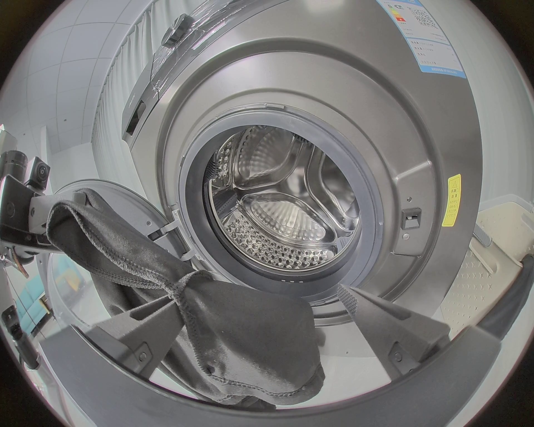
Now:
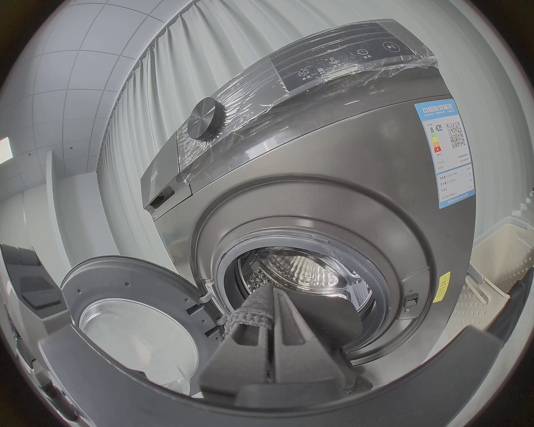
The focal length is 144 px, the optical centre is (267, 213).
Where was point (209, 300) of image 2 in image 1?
[175, 229]
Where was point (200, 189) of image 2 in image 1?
[165, 91]
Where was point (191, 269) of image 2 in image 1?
[159, 195]
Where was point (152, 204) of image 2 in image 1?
[128, 131]
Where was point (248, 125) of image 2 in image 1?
[209, 20]
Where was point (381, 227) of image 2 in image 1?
[350, 89]
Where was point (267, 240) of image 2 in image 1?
[220, 123]
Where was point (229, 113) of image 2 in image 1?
[196, 20]
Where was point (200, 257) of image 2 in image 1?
[166, 176]
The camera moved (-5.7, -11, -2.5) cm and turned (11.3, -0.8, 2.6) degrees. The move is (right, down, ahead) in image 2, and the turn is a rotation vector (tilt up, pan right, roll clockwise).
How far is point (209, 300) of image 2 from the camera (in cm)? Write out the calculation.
Same point in image 1: (175, 229)
Lens distortion: too large to triangulate
Depth by eye ≈ 30.8 cm
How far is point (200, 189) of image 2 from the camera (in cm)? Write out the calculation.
Same point in image 1: (165, 91)
Lens distortion: too large to triangulate
Depth by eye ≈ 21.3 cm
